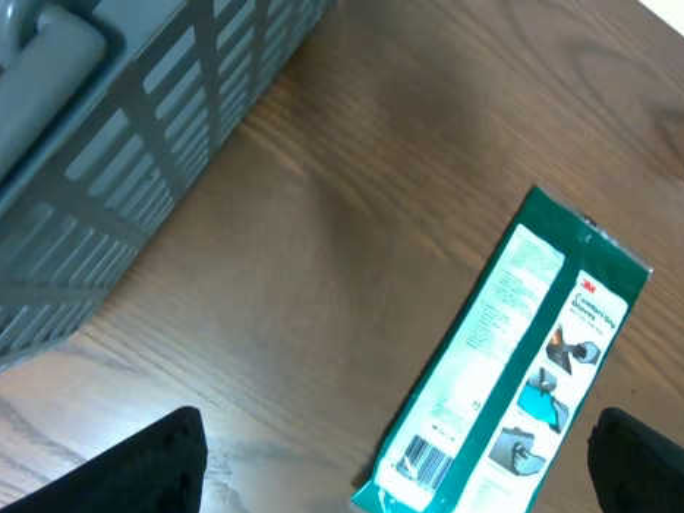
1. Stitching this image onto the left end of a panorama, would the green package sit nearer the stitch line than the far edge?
yes
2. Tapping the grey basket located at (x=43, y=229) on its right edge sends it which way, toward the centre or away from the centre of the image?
away from the centre
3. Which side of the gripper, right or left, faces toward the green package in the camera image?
right
